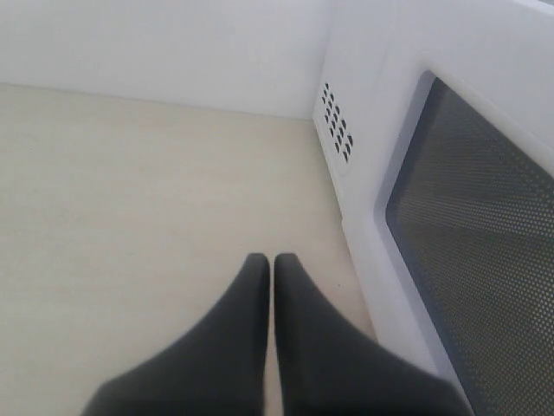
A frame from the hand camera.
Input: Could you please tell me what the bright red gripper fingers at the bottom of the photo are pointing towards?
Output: The gripper fingers are actually black, not bright red, and they point towards the empty pale surface.
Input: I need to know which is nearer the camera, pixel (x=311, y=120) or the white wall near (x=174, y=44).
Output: The white wall near (x=174, y=44).
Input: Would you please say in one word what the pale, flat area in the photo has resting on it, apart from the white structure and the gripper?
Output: Nothing
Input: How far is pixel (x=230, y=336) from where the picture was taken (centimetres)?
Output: 7.2cm.
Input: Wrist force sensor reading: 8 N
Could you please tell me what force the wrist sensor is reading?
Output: 8 N
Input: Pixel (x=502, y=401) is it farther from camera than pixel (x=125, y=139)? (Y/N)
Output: N.
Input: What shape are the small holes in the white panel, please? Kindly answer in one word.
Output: Oval
